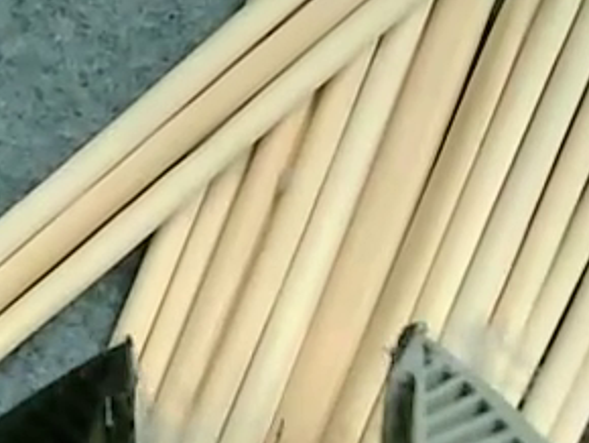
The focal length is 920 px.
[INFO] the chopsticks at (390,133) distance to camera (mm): 147
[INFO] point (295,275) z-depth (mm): 143
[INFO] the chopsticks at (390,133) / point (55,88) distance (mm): 53
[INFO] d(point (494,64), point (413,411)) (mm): 61
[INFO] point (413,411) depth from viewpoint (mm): 115
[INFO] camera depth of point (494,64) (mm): 150
